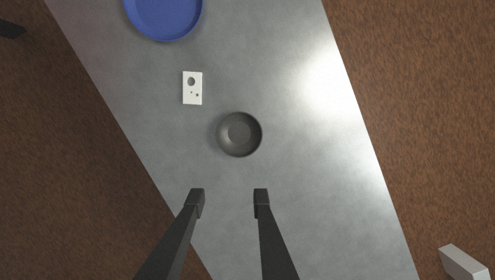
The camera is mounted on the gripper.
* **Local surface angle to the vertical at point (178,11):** 90°
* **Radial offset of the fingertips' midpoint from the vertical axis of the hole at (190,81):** 15.7 cm
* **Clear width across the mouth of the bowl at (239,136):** 10.8 cm
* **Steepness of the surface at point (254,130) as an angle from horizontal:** 32°
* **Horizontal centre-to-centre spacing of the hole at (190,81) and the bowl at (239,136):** 17.0 cm
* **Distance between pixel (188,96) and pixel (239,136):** 15.7 cm
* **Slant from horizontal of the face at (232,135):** 0°
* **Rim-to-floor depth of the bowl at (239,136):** 2.9 cm
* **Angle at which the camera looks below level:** 79°
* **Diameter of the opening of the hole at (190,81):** 2.2 cm
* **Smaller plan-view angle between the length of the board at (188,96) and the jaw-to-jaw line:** 87°
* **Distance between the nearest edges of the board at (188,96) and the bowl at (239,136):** 6.3 cm
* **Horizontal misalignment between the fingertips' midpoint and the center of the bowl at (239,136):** 1.6 cm
